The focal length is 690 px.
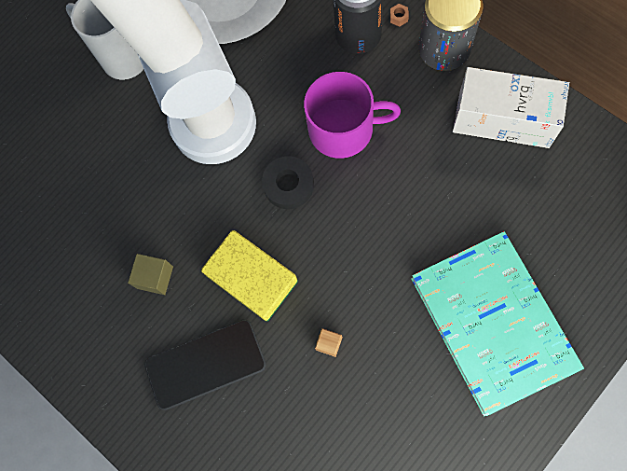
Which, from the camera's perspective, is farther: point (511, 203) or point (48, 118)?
point (48, 118)

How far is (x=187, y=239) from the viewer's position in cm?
95.5

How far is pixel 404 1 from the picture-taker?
1.033m

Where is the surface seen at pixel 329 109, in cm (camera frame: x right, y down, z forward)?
(2.2, -17.9, 98.9)

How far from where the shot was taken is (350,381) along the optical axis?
0.888 metres

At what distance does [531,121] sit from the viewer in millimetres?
893

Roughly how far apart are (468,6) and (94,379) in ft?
2.262

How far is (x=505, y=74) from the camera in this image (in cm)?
91.3

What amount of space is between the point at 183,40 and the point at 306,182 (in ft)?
0.914

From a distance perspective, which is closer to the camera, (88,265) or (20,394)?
(88,265)

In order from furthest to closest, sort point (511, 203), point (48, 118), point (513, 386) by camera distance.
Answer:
point (48, 118) → point (511, 203) → point (513, 386)

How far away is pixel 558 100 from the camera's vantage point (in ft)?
2.945

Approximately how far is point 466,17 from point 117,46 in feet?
1.540

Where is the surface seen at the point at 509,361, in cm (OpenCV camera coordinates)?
(24.2, 15.6, 86.1)

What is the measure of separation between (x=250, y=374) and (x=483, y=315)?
1.010 feet

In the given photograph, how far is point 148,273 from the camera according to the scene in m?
0.903

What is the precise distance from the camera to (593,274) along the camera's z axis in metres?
0.905
